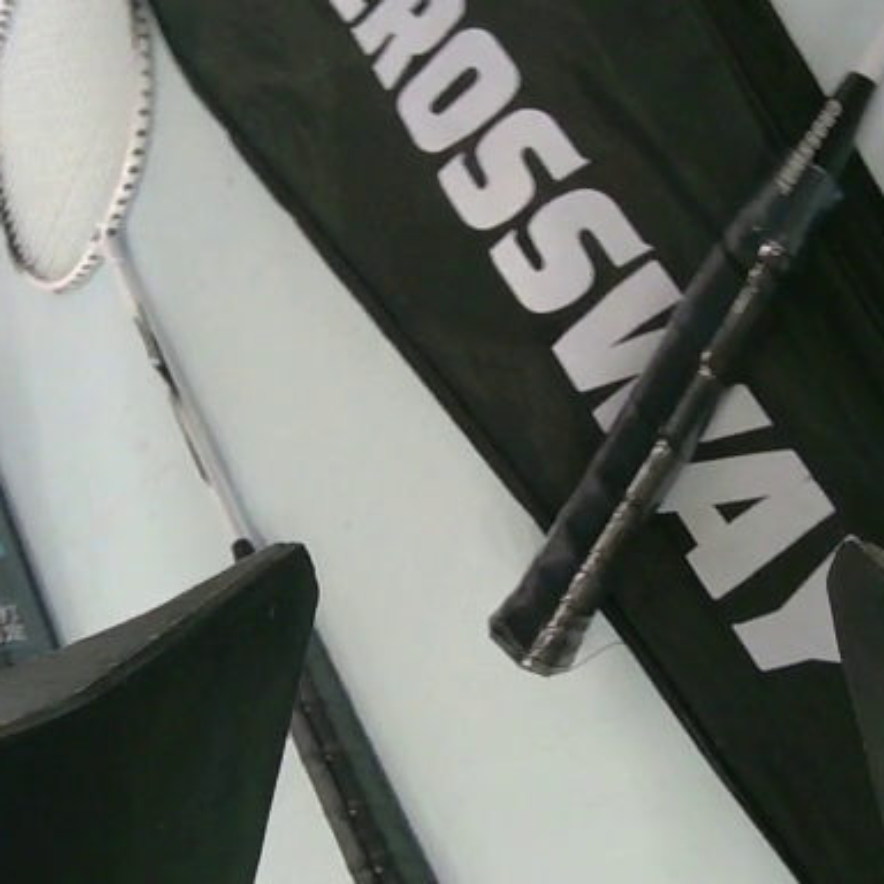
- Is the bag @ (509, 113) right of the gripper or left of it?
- left
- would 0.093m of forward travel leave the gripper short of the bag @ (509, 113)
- yes
